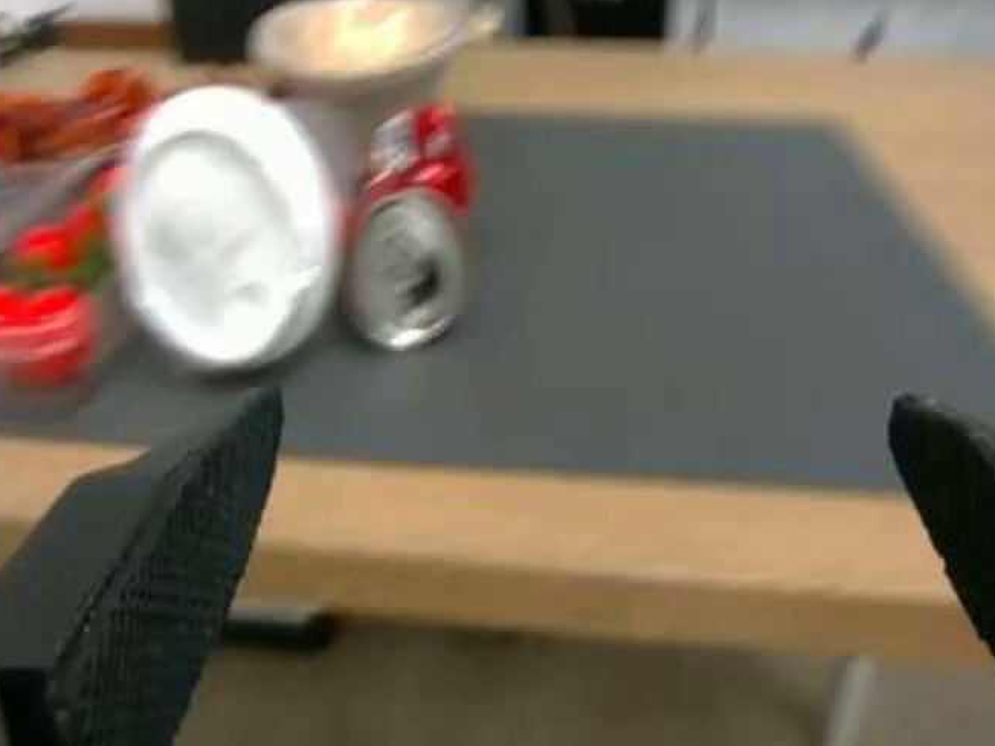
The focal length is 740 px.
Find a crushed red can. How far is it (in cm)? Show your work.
Position in the image: (408, 220)
Edge pixels: (349, 222), (463, 231)
Apparent span = sqrt((463 - 349)^2 + (231 - 222)^2) = 114 px
Actual span ≈ 4.9 cm
Distance = focal length * actual span / apparent span = 740 * 4.9 / 114 = 31.8 cm
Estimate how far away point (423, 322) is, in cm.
33.4
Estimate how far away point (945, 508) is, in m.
0.11
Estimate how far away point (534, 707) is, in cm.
113.1
